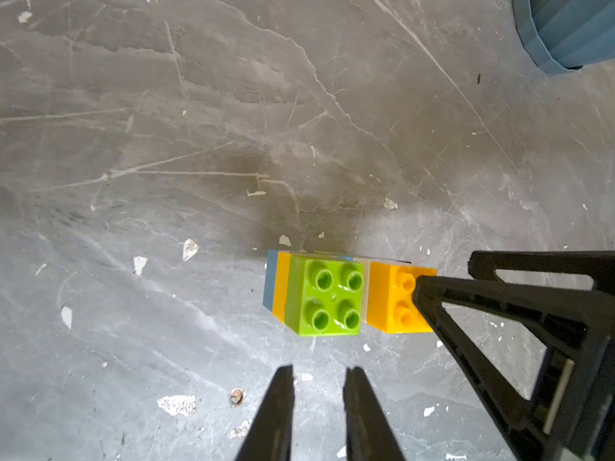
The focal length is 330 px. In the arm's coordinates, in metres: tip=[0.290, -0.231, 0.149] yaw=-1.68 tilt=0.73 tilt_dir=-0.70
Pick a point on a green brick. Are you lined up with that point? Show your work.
Green brick: pixel (324, 295)
Going straight down, the gripper lands at: (221, 304)
Offset right in the image ≈ 0.035 m
Offset up in the image ≈ 0.013 m
Image right, in the arm's axes = (cos(yaw), sin(yaw)) = (cos(-1.68), sin(-1.68)) = (-0.109, -0.994)
Image up, in the arm's axes = (-sin(yaw), cos(yaw)) = (0.994, -0.109)
Move = offset right × image right + offset up × image up = 0.035 × (-0.109, -0.994) + 0.013 × (0.994, -0.109) = (0.009, -0.036) m
Target = tip + move = (0.290, -0.231) + (0.009, -0.036) = (0.299, -0.267) m
Distance to move = √(0.009² + (-0.036)²) = 0.037 m
Lined up (within 0.02 m)? 0.037 ≥ 0.02, so no
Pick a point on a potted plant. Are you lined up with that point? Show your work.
Potted plant: pixel (597, 4)
Going straight down, the gripper lands at: (221, 304)
Offset right in the image ≈ 0.343 m
Offset up in the image ≈ 0.256 m
Image right, in the arm's axes = (cos(yaw), sin(yaw)) = (cos(-1.68), sin(-1.68)) = (-0.109, -0.994)
Image up, in the arm's axes = (-sin(yaw), cos(yaw)) = (0.994, -0.109)
Move = offset right × image right + offset up × image up = 0.343 × (-0.109, -0.994) + 0.256 × (0.994, -0.109) = (0.217, -0.369) m
Target = tip + move = (0.290, -0.231) + (0.217, -0.369) = (0.507, -0.600) m
Distance to move = √(0.217² + (-0.369)²) = 0.428 m
Lined up (within 0.02 m)? 0.428 ≥ 0.02, so no
